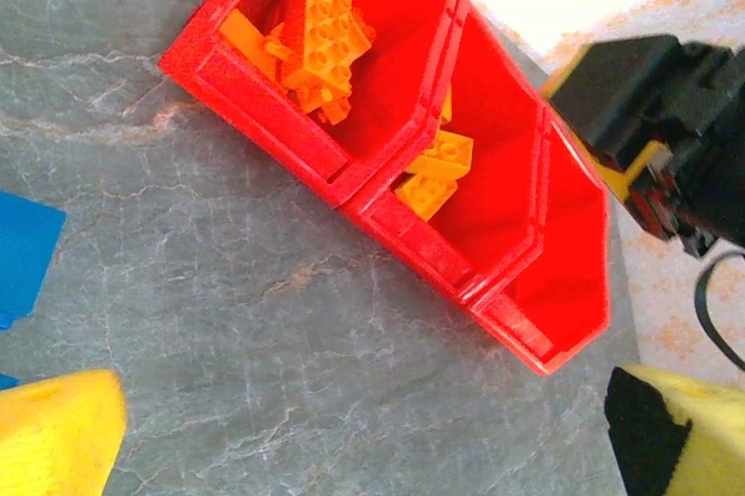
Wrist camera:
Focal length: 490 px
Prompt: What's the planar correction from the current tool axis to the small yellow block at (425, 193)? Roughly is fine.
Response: right by 5 centimeters, down by 7 centimeters

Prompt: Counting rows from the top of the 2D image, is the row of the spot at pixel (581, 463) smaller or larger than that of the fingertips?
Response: larger

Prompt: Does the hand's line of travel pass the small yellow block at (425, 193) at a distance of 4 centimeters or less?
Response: no

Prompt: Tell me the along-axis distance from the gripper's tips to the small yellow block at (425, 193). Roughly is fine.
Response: 26 centimeters

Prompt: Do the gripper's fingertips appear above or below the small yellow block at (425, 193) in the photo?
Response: below

